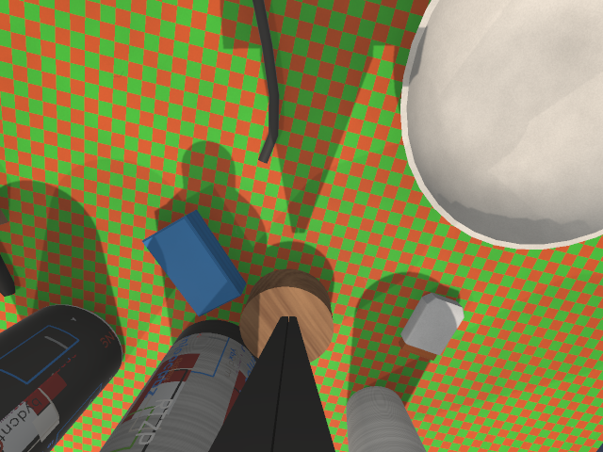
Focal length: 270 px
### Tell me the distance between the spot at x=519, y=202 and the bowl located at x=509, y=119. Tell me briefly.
Roughly 0.049 m.

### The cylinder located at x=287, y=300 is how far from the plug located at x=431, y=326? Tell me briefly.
My estimate is 0.102 m.

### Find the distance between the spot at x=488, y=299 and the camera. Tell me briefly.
I'd estimate 0.190 m.

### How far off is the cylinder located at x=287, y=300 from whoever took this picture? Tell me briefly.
0.164 m from the camera.

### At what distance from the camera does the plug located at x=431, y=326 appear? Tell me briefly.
Around 0.184 m.

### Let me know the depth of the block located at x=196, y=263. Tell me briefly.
I'd estimate 0.165 m.

